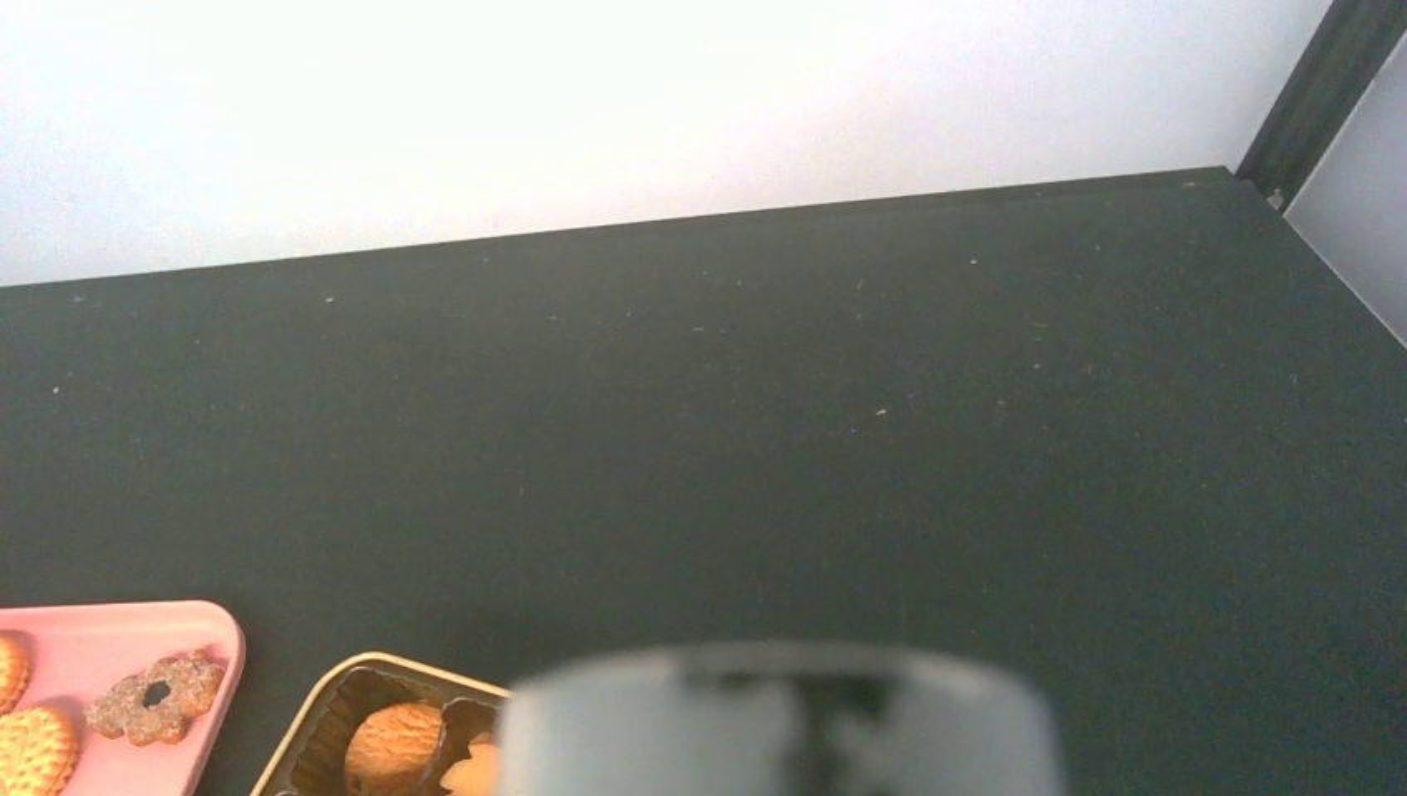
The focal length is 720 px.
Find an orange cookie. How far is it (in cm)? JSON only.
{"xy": [397, 733], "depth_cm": 25.4}
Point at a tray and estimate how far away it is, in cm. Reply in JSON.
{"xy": [90, 642], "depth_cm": 32.8}
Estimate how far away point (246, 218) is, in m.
0.51
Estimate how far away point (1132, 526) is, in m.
0.32
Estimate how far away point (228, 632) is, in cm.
32.1
